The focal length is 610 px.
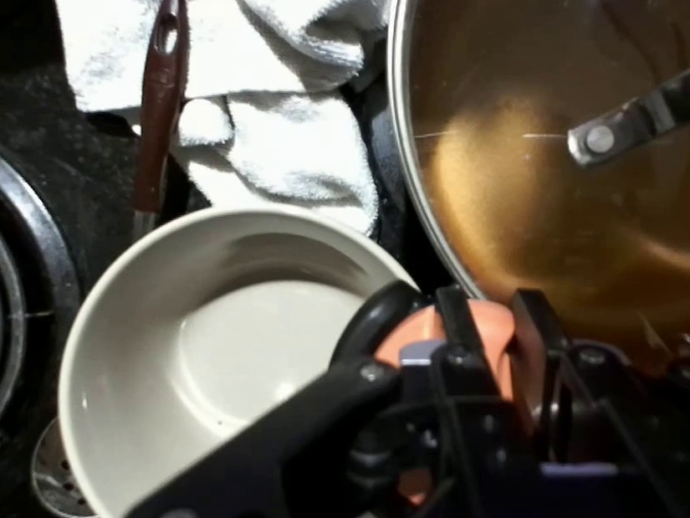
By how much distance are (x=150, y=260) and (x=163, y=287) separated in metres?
0.029

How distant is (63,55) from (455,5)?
0.586 ft

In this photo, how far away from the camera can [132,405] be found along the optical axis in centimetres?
27.5

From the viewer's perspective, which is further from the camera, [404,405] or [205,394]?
[205,394]

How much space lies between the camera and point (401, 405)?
0.393 ft

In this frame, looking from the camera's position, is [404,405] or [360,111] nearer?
[404,405]

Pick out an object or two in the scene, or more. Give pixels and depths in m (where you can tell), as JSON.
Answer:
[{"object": "white bowl", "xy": [125, 354], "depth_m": 0.272}, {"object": "glass lid", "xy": [640, 236]}, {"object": "white towel", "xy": [305, 148], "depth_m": 0.279}]

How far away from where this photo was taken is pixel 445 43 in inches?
10.51

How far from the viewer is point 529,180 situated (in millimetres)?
288

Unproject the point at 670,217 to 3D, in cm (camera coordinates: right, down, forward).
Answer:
(15.5, -2.0, 28.5)

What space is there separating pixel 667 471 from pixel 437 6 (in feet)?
0.716

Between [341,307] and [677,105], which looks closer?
[677,105]

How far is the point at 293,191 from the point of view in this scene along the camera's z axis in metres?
0.287

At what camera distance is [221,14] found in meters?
0.267

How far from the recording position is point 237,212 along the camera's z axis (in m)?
0.245

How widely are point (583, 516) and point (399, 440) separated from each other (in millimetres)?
43

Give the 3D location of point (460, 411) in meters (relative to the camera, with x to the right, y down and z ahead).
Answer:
(0.019, 0.025, 0.100)

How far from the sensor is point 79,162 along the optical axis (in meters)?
0.316
